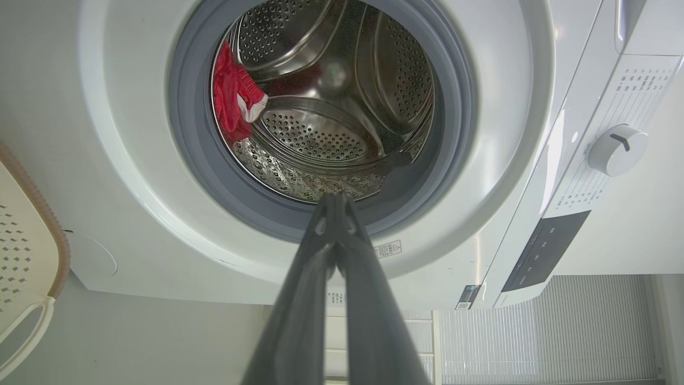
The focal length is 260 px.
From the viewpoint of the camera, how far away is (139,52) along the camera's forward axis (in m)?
0.271

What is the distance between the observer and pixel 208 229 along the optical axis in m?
0.398

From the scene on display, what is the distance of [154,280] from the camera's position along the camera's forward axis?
0.444 m

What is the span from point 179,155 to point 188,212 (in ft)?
0.296

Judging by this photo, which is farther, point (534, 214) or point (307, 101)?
point (307, 101)

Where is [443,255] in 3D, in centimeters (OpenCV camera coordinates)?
(14.9, 10.0, 37.9)

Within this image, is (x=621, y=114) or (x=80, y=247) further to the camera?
(x=80, y=247)

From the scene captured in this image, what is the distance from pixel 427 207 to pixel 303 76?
17.85 inches

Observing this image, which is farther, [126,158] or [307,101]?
[307,101]

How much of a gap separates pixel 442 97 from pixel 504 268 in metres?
0.282

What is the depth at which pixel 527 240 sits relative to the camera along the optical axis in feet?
1.207

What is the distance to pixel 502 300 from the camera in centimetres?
43.9

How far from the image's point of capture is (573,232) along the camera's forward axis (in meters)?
0.375

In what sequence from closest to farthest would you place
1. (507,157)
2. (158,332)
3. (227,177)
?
1. (507,157)
2. (227,177)
3. (158,332)

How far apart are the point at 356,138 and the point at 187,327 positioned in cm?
79.5

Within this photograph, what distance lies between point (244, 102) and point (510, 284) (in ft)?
1.668

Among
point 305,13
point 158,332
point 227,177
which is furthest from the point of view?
point 158,332

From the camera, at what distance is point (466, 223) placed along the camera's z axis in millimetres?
360

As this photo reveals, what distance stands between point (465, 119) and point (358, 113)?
419mm

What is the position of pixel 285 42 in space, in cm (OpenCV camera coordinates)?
(-12.4, -32.7, 60.1)

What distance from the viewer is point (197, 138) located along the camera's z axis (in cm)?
32.2

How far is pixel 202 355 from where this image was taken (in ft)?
2.982

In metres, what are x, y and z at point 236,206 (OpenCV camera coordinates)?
(-0.144, 0.029, 0.371)
